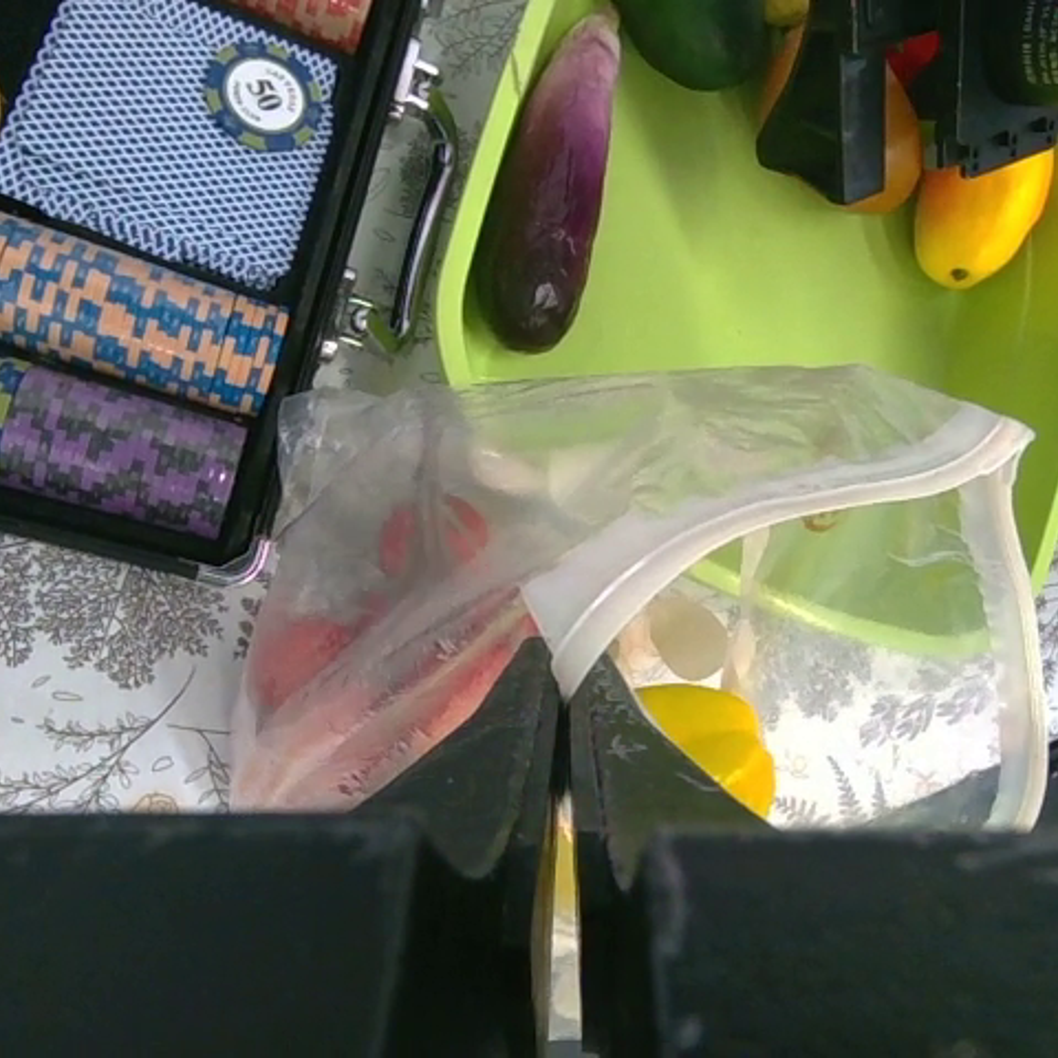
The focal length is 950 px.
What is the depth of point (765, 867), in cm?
3.3
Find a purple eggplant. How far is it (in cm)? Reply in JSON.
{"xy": [549, 186], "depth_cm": 36.0}
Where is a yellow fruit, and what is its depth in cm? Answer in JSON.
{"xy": [979, 214], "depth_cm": 43.7}
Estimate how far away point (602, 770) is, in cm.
9.2
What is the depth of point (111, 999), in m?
0.030
